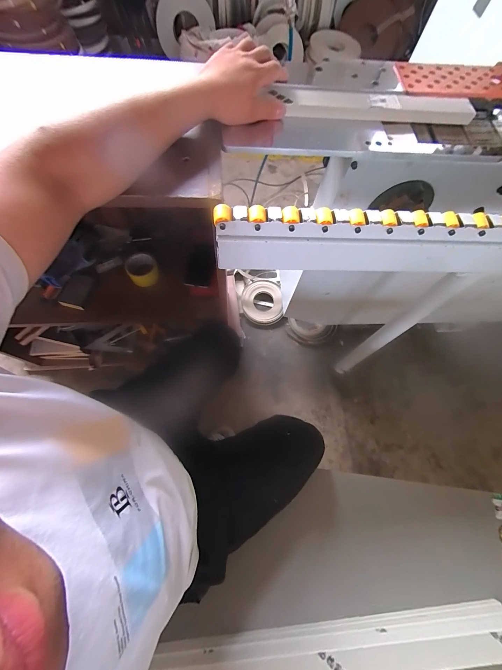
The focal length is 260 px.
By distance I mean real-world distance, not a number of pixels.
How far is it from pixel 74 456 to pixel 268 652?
621 mm

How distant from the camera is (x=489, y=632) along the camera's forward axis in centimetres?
54.3

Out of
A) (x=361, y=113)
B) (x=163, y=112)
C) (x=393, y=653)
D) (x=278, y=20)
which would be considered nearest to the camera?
(x=163, y=112)

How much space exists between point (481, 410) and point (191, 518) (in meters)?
1.47

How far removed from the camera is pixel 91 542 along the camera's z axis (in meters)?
0.22

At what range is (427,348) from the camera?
4.588 ft

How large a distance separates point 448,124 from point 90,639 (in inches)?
32.67

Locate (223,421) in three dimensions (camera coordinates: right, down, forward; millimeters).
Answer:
(-122, 391, 1158)

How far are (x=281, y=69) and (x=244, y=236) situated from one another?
12.41 inches

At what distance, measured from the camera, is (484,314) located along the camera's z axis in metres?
1.21

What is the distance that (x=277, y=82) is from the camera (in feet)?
1.44

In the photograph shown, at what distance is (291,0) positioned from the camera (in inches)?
18.61

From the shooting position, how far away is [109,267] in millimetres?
798

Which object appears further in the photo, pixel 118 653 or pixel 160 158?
pixel 160 158

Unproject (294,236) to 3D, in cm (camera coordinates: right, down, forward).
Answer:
(6.6, -14.8, 38.8)

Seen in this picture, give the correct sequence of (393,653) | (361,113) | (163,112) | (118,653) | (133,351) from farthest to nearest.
(133,351)
(393,653)
(361,113)
(163,112)
(118,653)

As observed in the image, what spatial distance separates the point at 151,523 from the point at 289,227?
431 millimetres

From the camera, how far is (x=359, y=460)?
3.470 ft

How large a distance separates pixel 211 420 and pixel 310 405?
0.46 meters

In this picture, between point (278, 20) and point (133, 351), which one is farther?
point (278, 20)

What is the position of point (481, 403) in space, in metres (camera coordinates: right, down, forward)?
(1.122, 0.332, 1.245)

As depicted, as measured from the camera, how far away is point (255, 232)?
1.241 feet
